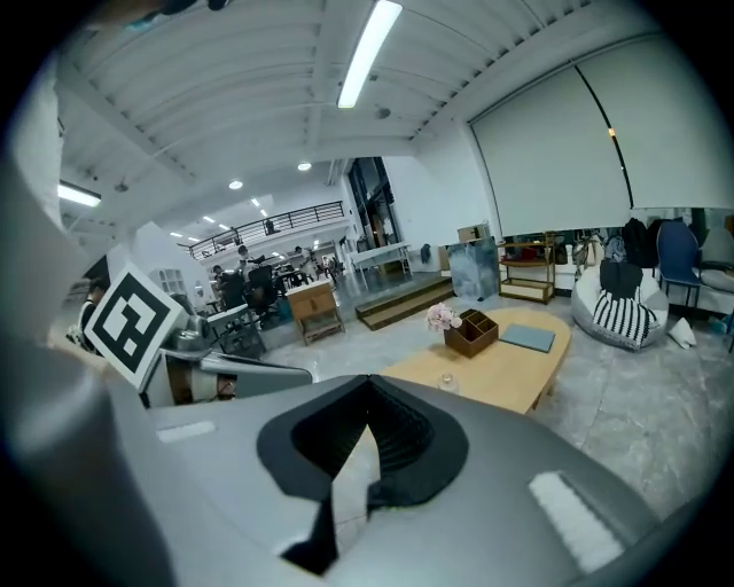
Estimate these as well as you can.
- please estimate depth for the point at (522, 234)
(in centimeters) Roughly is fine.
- about 170 centimeters
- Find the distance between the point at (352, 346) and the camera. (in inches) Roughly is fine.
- about 73 inches
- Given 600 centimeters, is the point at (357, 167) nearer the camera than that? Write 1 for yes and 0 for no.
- 1
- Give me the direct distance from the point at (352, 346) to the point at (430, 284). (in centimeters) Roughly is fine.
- about 159 centimeters
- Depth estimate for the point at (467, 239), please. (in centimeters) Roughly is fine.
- about 233 centimeters
